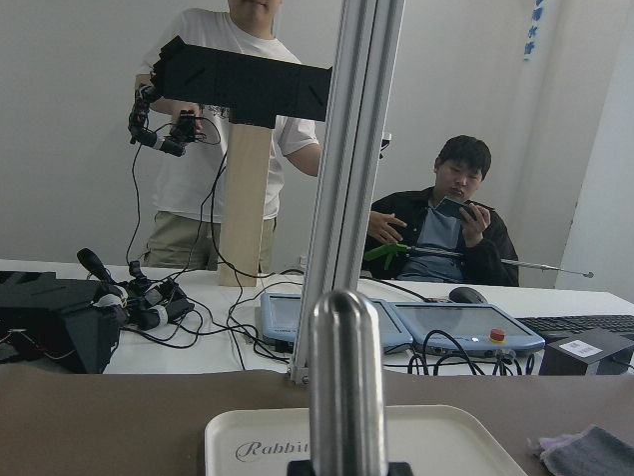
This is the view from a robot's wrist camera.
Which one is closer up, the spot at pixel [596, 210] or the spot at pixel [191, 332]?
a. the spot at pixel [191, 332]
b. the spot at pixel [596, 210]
a
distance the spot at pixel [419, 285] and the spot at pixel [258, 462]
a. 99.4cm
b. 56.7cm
a
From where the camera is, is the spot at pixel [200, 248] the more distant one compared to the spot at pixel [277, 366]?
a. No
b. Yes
b
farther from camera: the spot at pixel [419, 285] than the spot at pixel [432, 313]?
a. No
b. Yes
b
